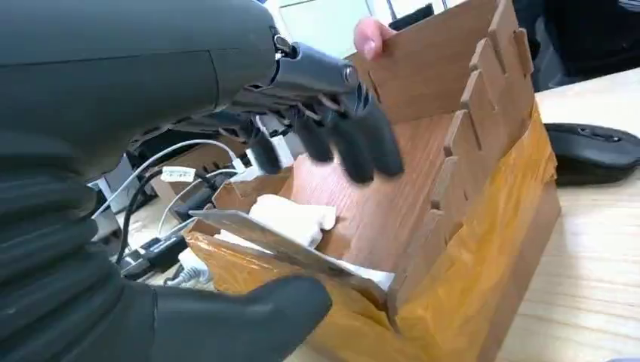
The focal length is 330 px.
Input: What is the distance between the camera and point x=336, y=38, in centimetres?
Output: 44.0 centimeters
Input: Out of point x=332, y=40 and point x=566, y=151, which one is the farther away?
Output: point x=332, y=40
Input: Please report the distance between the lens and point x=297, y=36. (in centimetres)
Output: 39.6 centimeters
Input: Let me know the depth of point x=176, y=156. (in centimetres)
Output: 66.4 centimeters
